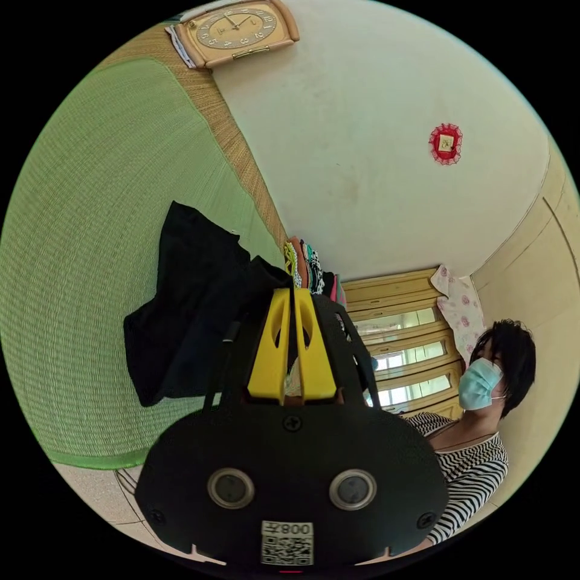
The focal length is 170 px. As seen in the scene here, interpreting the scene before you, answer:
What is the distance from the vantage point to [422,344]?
1455mm

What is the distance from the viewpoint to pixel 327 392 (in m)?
0.06

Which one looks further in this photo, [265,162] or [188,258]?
[265,162]

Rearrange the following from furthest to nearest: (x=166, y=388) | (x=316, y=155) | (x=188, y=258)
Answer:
1. (x=316, y=155)
2. (x=188, y=258)
3. (x=166, y=388)

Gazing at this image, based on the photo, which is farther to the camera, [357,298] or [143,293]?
[357,298]

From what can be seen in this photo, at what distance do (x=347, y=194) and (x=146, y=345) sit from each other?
1102 millimetres

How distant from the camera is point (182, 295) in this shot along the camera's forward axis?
25.5 centimetres

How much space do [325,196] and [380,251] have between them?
2.719 ft

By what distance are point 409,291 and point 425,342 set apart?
0.59 metres

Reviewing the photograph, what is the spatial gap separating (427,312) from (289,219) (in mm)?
1767

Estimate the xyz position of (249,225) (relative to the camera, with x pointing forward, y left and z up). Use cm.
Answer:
(58.4, 15.4, 26.1)

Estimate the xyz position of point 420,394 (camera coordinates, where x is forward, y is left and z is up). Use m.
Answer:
(1.287, -1.338, -1.025)

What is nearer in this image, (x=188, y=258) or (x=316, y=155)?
(x=188, y=258)

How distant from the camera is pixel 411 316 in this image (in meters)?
1.59

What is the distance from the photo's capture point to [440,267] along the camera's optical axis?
5.241 ft

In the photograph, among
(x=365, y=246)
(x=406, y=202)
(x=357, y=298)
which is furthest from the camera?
(x=357, y=298)

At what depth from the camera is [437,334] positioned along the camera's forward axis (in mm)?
1433

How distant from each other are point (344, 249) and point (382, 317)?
845 mm

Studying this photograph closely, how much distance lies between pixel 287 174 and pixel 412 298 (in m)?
1.73

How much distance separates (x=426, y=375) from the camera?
4.387ft

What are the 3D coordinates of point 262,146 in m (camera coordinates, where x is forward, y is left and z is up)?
(0.595, 0.134, 0.686)

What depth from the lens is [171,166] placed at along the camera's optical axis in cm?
22.9

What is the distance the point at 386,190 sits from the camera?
0.82 meters
